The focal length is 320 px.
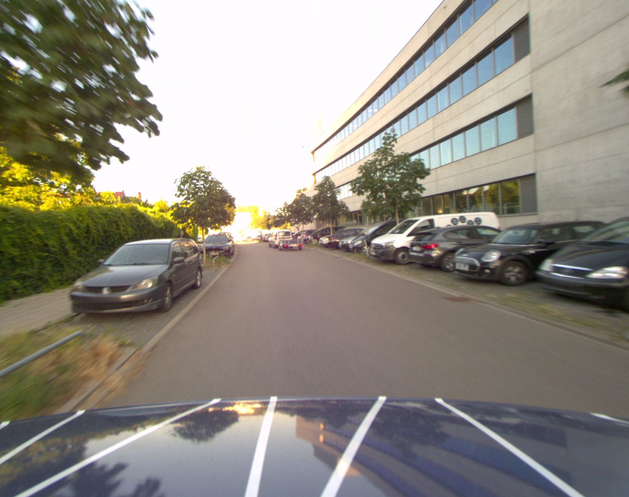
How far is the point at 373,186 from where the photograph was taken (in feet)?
52.5

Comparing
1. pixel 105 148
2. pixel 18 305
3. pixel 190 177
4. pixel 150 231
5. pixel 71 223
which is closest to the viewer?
pixel 105 148

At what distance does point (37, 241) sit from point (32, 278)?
99cm

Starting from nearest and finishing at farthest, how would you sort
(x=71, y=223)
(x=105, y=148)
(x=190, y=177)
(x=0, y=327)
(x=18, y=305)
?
1. (x=105, y=148)
2. (x=0, y=327)
3. (x=18, y=305)
4. (x=71, y=223)
5. (x=190, y=177)

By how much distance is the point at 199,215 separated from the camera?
1317cm

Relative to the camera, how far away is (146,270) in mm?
6320

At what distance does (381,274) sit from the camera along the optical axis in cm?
1215

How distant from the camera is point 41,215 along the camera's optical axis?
28.3 ft

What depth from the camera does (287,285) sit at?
10135mm

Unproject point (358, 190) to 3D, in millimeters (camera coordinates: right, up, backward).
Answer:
(2237, 3068, -17123)

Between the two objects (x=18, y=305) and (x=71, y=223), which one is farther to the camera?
(x=71, y=223)

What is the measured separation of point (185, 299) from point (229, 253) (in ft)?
31.3

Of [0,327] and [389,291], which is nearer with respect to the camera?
[0,327]

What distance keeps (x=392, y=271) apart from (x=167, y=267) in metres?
8.23

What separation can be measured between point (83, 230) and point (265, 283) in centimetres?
618

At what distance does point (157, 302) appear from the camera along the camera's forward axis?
5.62 m

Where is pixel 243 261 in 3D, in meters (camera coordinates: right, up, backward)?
(-3.91, -0.73, -17.23)

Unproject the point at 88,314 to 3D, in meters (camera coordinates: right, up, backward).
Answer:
(-3.82, -1.13, -5.02)

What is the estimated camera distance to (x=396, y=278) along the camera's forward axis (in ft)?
36.4

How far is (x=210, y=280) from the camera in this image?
35.9ft

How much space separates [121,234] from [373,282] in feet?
32.7

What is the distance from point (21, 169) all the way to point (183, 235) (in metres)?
25.6

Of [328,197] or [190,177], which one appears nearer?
[190,177]
